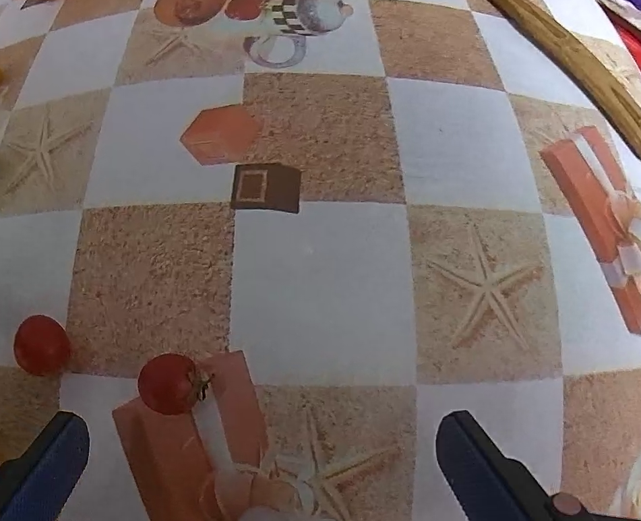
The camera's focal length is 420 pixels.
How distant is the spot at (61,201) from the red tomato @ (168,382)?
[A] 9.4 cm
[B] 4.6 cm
[A]
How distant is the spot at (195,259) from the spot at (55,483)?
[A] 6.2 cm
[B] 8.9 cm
[B]
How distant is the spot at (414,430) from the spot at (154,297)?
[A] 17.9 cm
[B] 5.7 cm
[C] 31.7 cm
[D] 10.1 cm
[D]
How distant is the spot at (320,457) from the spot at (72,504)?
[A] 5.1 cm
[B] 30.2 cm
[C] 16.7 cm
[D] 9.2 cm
[D]
